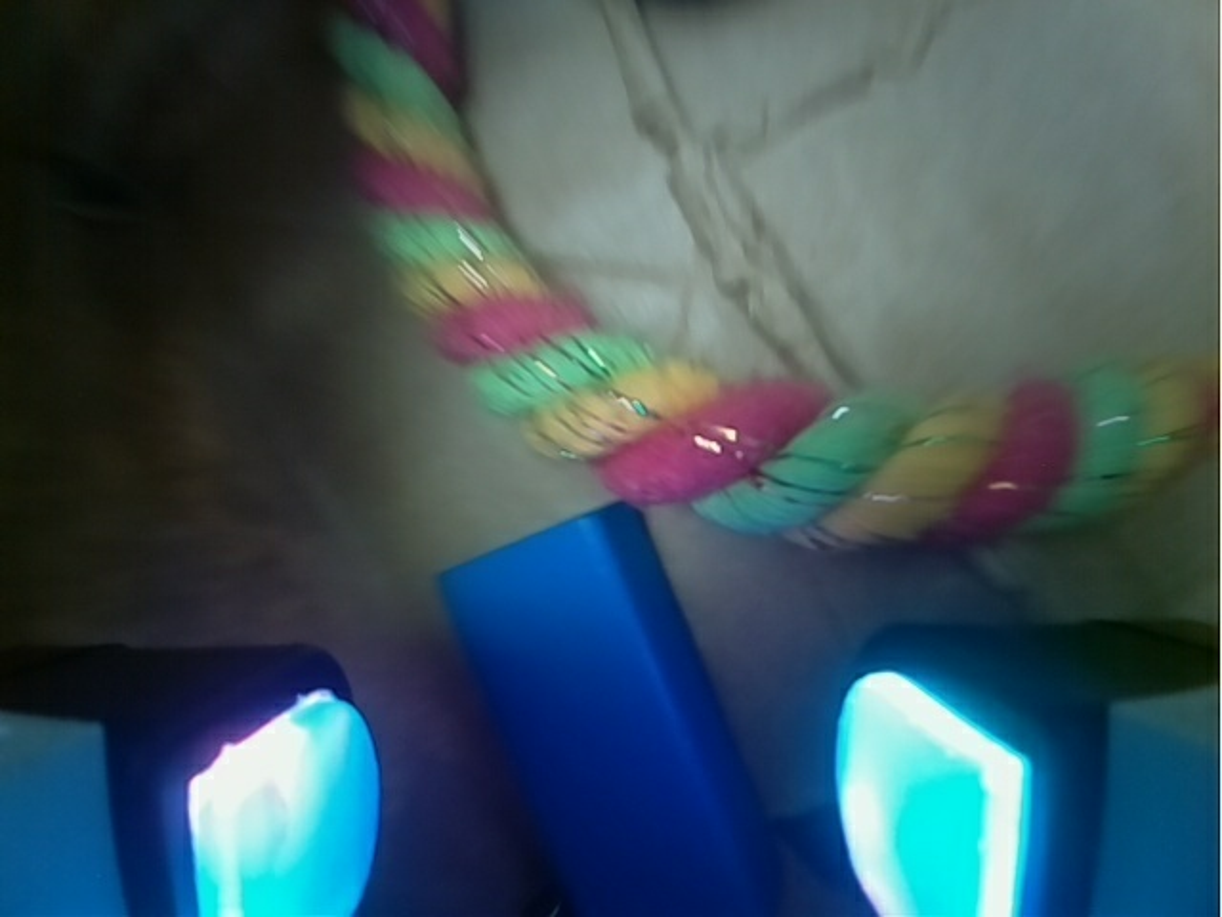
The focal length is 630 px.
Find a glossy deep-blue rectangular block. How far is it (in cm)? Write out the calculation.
Position in the image: (613, 734)
Edges: (518, 779), (717, 699)
Size in pixels = √((717 - 518)² + (779 - 699)²) = 214 px
True size ≈ 3.4 cm
Depth = focal length × true size / size in pixels = 630 × 3.4 / 214 = 10.0 cm
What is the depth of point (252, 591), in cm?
10.8
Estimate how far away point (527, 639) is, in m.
0.10
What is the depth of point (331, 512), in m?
0.11
